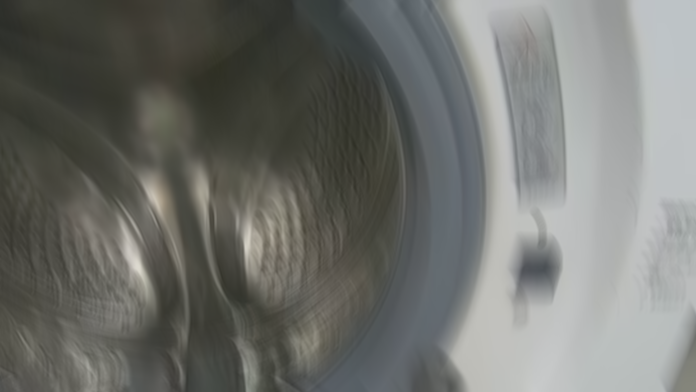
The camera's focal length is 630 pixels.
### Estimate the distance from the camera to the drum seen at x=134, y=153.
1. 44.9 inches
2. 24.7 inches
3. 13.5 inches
2. 24.7 inches

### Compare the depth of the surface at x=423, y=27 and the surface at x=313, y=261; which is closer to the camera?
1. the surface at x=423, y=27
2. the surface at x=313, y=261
1. the surface at x=423, y=27

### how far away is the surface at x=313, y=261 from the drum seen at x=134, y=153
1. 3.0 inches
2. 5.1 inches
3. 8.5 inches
3. 8.5 inches

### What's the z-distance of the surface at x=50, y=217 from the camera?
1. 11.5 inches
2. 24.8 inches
2. 24.8 inches

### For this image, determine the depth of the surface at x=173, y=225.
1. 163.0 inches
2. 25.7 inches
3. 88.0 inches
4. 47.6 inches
2. 25.7 inches

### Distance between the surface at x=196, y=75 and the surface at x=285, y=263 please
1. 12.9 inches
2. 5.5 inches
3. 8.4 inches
3. 8.4 inches

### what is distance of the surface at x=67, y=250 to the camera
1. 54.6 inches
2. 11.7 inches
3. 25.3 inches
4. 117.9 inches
3. 25.3 inches

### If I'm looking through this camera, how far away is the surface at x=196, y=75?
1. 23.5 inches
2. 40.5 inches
1. 23.5 inches

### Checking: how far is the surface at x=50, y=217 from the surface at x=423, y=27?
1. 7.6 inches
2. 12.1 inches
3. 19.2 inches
3. 19.2 inches

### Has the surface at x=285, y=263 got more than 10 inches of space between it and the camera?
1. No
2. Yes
2. Yes

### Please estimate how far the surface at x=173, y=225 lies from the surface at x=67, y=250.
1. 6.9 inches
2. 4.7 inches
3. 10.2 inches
2. 4.7 inches

